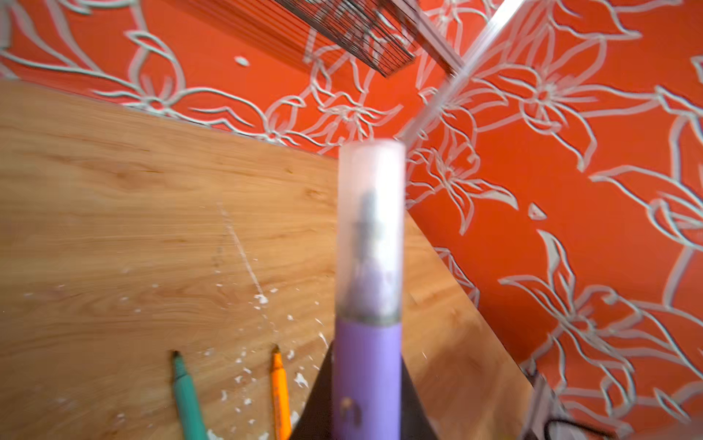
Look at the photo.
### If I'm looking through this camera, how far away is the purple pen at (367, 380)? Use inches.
1.9 in

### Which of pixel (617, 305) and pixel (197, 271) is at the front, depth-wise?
Pixel (197, 271)

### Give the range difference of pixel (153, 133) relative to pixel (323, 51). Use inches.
-5.2 in

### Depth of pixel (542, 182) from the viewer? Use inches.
25.1 in

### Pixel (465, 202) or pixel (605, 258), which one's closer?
Pixel (605, 258)

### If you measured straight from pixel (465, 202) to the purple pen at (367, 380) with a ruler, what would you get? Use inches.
31.4 in

